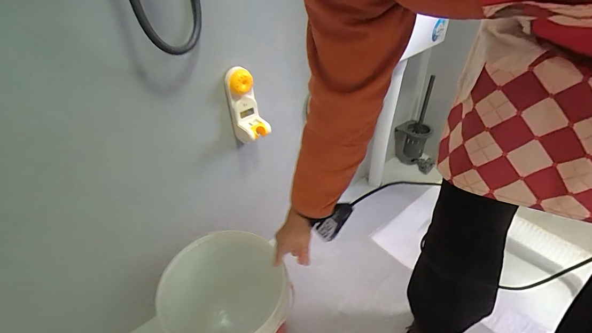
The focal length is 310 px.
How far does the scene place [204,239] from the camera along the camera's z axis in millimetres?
731

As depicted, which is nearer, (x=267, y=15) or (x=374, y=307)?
(x=267, y=15)

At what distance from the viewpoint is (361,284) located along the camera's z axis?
35.84 inches

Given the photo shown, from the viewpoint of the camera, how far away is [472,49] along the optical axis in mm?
494

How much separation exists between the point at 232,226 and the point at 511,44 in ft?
2.334

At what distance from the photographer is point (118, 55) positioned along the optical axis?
0.517m

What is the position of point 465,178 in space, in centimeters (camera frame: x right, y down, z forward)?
(25.8, 1.8, 47.2)

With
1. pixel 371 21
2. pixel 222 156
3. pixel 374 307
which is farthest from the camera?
pixel 374 307

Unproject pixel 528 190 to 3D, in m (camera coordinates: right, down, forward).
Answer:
(0.333, 0.035, 0.443)

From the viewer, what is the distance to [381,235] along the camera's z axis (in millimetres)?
1109

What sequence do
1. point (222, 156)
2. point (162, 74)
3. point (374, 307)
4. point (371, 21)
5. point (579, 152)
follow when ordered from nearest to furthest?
1. point (371, 21)
2. point (579, 152)
3. point (162, 74)
4. point (222, 156)
5. point (374, 307)

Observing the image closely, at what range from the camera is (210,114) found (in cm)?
67.1

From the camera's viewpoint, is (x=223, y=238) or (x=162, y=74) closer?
(x=162, y=74)

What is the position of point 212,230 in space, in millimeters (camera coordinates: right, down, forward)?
(-214, 165, 793)

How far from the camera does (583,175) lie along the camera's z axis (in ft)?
1.278

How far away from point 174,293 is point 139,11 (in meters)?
0.550

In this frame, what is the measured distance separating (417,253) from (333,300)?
353mm

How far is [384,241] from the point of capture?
1097 mm

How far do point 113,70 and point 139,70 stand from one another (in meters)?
0.045

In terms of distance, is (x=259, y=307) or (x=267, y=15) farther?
(x=259, y=307)

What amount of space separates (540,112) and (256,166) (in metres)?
0.606

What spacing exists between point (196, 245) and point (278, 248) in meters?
0.239

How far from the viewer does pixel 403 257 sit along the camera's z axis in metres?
1.057
